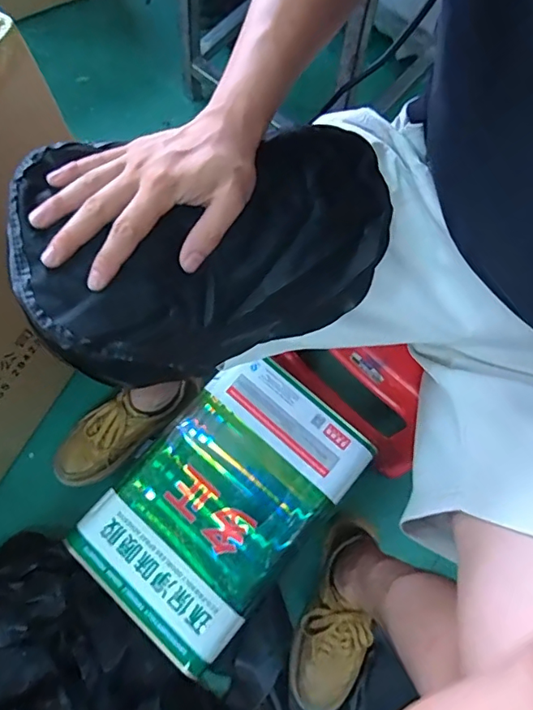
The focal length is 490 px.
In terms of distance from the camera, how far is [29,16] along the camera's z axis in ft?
3.532

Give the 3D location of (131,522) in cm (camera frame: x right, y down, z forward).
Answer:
(-16.8, 20.7, 62.2)

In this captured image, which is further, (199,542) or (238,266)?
(199,542)

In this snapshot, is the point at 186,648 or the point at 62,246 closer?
the point at 62,246

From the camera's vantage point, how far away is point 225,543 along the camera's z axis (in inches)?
24.31

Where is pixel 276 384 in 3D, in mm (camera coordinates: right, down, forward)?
(13, 39, 675)

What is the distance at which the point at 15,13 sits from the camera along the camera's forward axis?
1.062 meters

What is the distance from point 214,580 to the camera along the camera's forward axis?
0.604m

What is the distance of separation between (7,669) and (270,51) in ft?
2.603

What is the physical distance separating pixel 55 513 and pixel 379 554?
1.748ft

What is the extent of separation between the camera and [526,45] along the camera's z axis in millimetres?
265

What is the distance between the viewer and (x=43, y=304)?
1.161ft

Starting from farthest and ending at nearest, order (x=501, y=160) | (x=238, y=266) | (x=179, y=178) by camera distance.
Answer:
(x=238, y=266) > (x=179, y=178) > (x=501, y=160)

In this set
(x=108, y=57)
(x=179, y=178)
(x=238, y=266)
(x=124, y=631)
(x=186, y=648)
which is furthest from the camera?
(x=108, y=57)

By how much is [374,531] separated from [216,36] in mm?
994

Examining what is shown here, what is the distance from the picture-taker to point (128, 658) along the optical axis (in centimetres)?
68.4

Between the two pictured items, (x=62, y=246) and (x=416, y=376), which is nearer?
(x=62, y=246)

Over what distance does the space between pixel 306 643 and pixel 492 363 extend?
533 mm

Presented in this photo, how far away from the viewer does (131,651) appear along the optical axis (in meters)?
0.688

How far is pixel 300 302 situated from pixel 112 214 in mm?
170

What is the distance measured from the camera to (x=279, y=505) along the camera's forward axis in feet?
2.083

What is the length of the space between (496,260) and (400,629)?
359 millimetres

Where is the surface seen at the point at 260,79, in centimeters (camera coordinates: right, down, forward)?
(-0.5, -21.7, 38.1)
